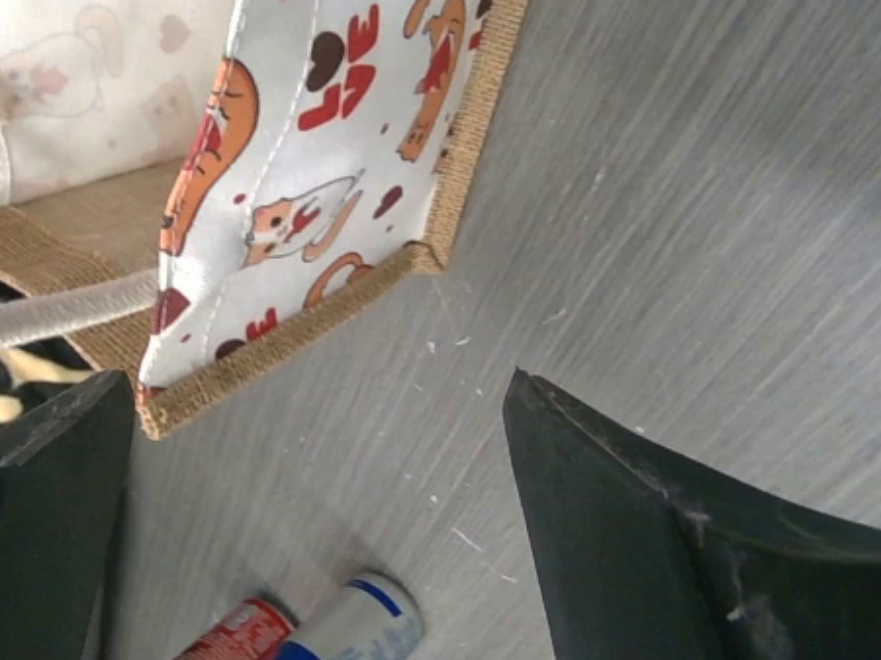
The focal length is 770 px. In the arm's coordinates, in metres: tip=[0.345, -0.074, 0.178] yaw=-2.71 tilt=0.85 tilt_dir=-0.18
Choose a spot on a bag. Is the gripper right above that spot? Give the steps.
Bag: pixel (359, 75)
Where the gripper would land: (653, 201)
Error right in the image ≈ -0.048 m
Error up in the image ≈ 0.046 m
Image right, in the arm's axes = (cos(yaw), sin(yaw)) = (cos(-2.71), sin(-2.71)) = (-0.908, -0.418)
Image up, in the arm's axes = (-sin(yaw), cos(yaw)) = (0.418, -0.908)
Move = error right × image right + error up × image up = -0.048 × (-0.908, -0.418) + 0.046 × (0.418, -0.908) = (0.063, -0.022) m
Target = tip + move = (0.345, -0.074) + (0.063, -0.022) = (0.408, -0.096) m
Length of the move = √(0.063² + (-0.022)²) = 0.067 m
Lined up (within 0.02 m)? 0.067 ≥ 0.02, so no
